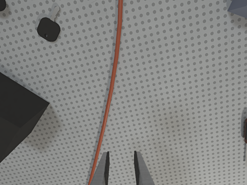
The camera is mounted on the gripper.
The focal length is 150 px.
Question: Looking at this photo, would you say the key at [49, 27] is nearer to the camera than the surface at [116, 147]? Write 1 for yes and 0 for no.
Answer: 1

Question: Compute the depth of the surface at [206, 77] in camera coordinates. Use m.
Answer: 0.22 meters

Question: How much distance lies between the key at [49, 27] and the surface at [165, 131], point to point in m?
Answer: 0.22 meters

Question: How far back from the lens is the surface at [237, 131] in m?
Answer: 0.24 meters

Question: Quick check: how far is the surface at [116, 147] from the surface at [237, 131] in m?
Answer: 0.20 meters

